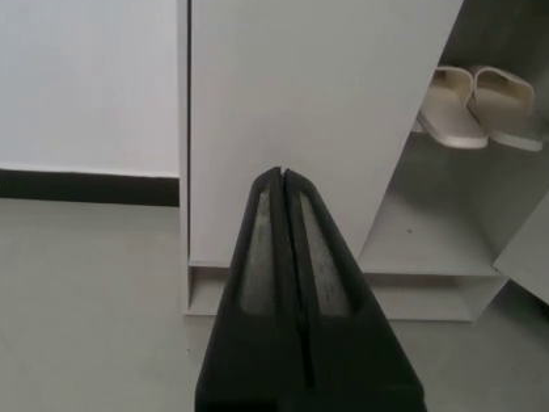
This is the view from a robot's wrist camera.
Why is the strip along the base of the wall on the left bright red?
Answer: The strip along the base of the wall isn't red; it is black.
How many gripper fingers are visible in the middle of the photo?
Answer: There are two gripper fingers.
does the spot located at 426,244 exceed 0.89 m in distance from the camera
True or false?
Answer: false
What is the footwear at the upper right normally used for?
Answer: Wearing on the feet indoors
